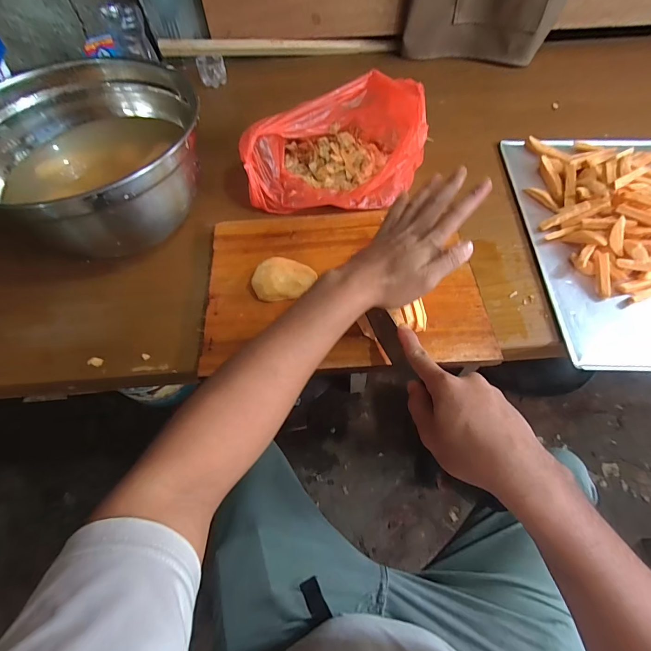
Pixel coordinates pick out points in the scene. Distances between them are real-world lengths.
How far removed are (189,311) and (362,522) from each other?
87.4cm

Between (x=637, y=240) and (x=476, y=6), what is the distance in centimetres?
63.1

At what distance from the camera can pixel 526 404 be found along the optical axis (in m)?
1.173

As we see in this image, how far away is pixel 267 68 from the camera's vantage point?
82.7 cm

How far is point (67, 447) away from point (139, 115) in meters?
1.168

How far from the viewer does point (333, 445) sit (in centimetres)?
115.0

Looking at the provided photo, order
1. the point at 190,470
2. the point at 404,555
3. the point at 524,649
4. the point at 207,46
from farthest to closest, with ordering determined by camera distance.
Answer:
the point at 404,555 > the point at 207,46 > the point at 524,649 > the point at 190,470

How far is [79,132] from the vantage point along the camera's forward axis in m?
0.525

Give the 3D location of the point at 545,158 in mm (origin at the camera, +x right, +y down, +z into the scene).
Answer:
(380, -289, 612)

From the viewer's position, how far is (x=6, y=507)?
1.096 metres

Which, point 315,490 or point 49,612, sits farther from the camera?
point 315,490

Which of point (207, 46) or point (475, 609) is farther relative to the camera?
point (207, 46)

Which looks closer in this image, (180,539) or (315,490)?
(180,539)

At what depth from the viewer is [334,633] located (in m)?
0.373

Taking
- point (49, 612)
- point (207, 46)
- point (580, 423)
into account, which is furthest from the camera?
point (580, 423)

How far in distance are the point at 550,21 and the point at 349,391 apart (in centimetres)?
106.2

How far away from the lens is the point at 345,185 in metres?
0.568

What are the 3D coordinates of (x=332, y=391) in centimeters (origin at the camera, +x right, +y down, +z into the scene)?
(2.2, 22.5, 121.2)

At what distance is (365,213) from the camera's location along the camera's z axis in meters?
0.541

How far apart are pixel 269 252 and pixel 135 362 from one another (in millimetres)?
228

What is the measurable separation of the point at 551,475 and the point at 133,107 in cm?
64.2

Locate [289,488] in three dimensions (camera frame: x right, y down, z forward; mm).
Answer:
(-62, 284, 618)

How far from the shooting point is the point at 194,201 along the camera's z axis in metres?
0.583
